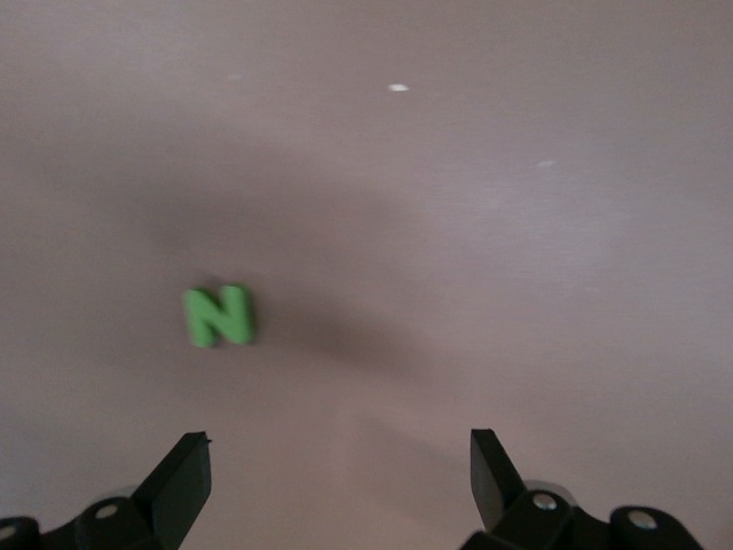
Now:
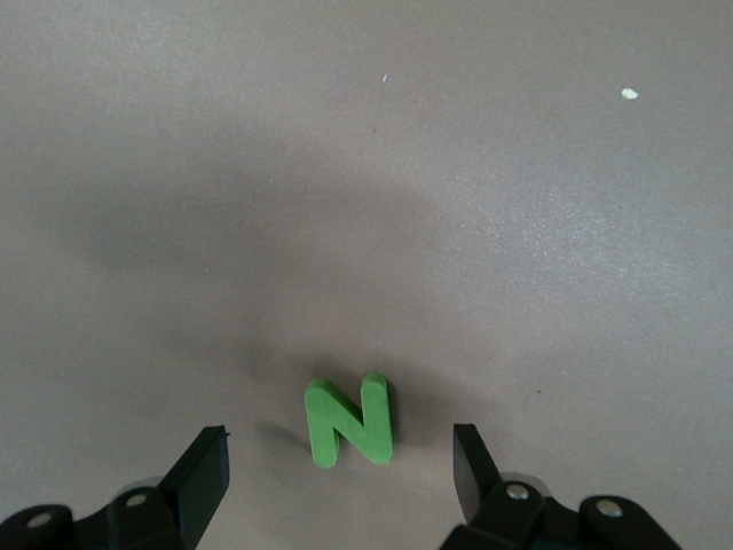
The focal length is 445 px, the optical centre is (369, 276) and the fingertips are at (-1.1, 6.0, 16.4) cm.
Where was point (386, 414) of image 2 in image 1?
[245, 311]
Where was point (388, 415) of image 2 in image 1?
[247, 312]
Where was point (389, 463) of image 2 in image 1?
[248, 344]
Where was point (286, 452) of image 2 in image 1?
[164, 328]
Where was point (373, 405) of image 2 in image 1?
[233, 302]
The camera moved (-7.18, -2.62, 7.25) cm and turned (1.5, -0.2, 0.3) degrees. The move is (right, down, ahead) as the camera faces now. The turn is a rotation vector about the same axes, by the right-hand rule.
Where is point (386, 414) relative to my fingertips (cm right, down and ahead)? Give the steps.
In image 1: (245, 311)
Lens distortion: small
With the camera's turn undone = (245, 311) rotated by (-1.5, 0.2, -0.3) degrees = (247, 323)
Disparity in x = 247 − 386 = -139 px
Pixels from centre = 247 − 369 = -122 px
Depth = (focal length × move right − pixels from centre × move ahead) / disparity = (445 × (-7.18) − (-122) × 7.25) / (-139) = (-3195.1 − (-884.5)) / (-139) = -2310.6 / (-139) = 16.6 cm
Right of the camera = (x − centre x) × depth / focal length = (386 − 369) × 16.6 / 445 = 0.6 cm
Down from the camera = (y − centre y) × depth / focal length = (414 − 276) × 16.6 / 445 = 5.1 cm
From the fingertips = (right, down, depth) − fingertips = (0.6, 5.1, 16.6) − (-1.1, 6.0, 16.4) = (1.7, -0.9, 0.2) cm
Is that point where the fingertips would close? yes
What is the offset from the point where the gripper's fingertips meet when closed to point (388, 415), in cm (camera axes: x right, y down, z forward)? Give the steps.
In image 1: (247, 312)
Lens distortion: small
With the camera's turn undone = (247, 312) rotated by (-1.5, 0.2, -0.3) degrees = (249, 324)
Disparity in x = 249 − 388 = -139 px
Pixels from centre = 249 − 369 = -120 px
Depth = (focal length × move right − pixels from centre × move ahead) / disparity = (445 × (-7.18) − (-120) × 7.25) / (-139) = (-3195.1 − (-870)) / (-139) = -2325.1 / (-139) = 16.7 cm
Right of the camera = (x − centre x) × depth / focal length = (388 − 369) × 16.7 / 445 = 0.7 cm
Down from the camera = (y − centre y) × depth / focal length = (415 − 276) × 16.7 / 445 = 5.2 cm
From the fingertips = (right, down, depth) − fingertips = (0.7, 5.2, 16.7) − (-1.1, 6.0, 16.4) = (1.8, -0.8, 0.3) cm
Is that point where the fingertips would close? yes
